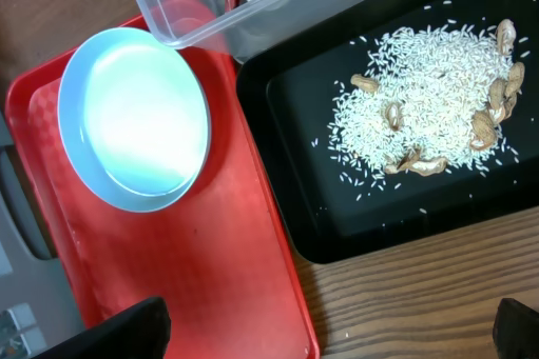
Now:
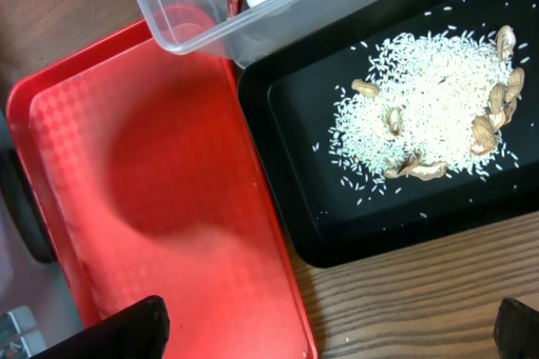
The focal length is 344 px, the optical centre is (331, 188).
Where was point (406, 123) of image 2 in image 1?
[406, 118]
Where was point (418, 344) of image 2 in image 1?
[417, 340]
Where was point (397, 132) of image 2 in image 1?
[396, 127]
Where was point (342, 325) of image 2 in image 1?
[342, 321]
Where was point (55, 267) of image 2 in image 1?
[55, 265]
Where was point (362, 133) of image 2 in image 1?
[361, 128]
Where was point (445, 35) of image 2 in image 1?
[445, 29]
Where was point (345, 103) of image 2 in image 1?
[344, 98]
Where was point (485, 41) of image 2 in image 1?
[485, 35]
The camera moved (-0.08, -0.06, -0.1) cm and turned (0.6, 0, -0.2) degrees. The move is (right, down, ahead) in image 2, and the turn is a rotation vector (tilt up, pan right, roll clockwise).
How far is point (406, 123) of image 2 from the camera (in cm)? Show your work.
Same point in image 1: (406, 118)
Lens distortion: small
With the camera's turn undone = (406, 118) rotated by (-0.6, 0, 0.2) degrees = (406, 122)
Parallax in y = 122 - 123 = -1 px, too small to triangulate
Estimated depth ≈ 29.3 cm
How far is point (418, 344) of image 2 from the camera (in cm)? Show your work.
Same point in image 1: (417, 340)
Lens distortion: small
With the camera's turn undone = (417, 340) rotated by (-0.6, 0, 0.2) degrees = (417, 345)
Parallax in x = 417 - 418 = -1 px, too small to triangulate
Estimated depth ≈ 33.1 cm
